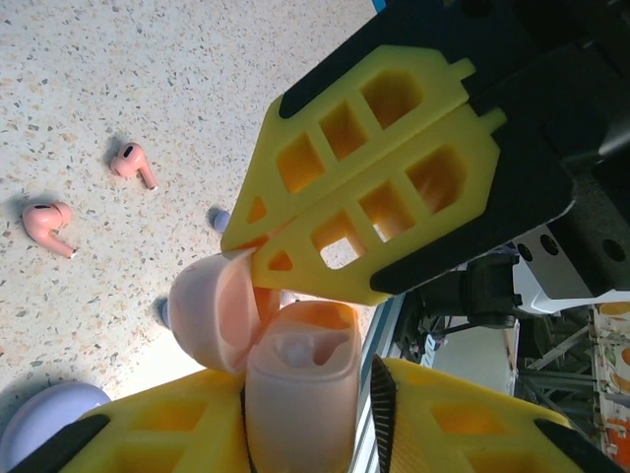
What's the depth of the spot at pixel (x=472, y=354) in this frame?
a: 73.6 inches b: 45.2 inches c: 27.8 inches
c
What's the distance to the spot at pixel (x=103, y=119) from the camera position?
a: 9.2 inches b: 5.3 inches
a
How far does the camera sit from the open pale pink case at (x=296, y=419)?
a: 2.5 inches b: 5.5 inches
a
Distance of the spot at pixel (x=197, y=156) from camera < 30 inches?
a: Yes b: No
a
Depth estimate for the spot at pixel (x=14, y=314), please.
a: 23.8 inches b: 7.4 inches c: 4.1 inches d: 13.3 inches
b
